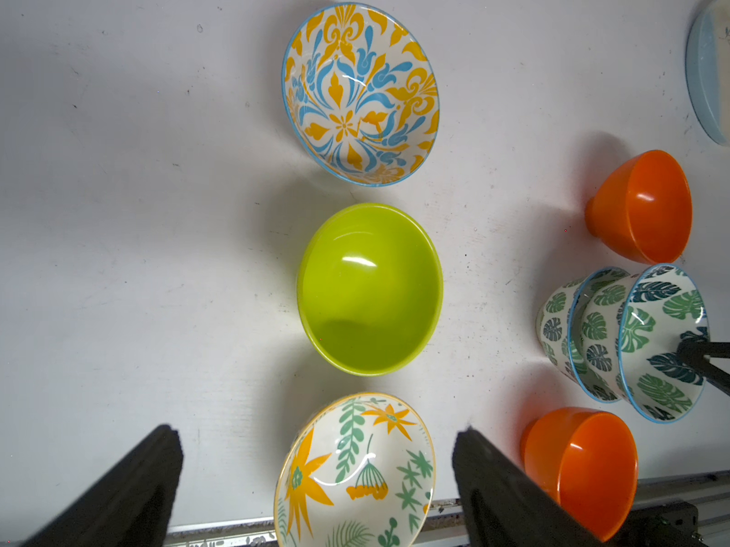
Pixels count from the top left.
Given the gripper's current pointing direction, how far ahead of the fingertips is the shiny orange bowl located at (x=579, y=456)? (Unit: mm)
138

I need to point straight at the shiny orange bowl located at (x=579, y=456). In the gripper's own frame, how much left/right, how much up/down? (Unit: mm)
right by 269 and down by 220

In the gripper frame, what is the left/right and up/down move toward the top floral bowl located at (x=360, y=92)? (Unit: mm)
right by 34 and up by 95

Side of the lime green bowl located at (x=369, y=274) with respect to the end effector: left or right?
right

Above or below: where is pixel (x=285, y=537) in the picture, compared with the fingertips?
Below.

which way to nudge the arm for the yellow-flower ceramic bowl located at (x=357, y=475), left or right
right

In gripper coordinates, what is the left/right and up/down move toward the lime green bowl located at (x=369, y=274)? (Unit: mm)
right by 40 and down by 33

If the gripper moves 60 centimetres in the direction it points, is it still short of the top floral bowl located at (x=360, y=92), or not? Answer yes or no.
No.

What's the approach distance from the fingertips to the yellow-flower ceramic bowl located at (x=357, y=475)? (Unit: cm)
9.5

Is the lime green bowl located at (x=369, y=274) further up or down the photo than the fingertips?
Up.

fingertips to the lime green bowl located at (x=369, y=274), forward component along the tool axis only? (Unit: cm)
16.5

